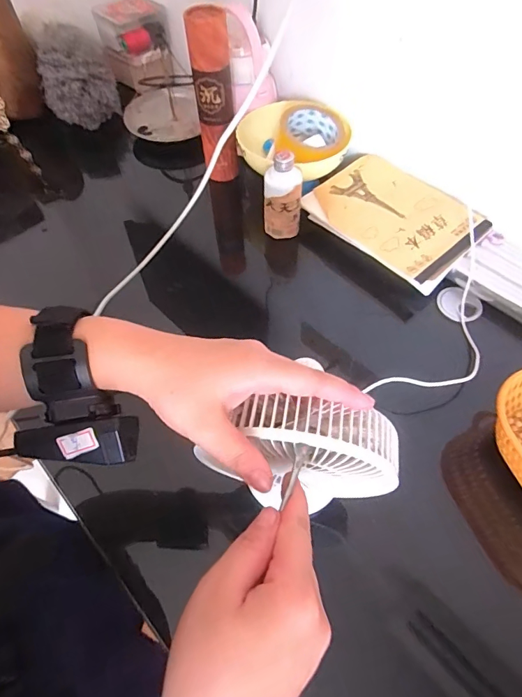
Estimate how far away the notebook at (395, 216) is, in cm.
59.5
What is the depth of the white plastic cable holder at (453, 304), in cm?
55.3
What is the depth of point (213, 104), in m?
0.614
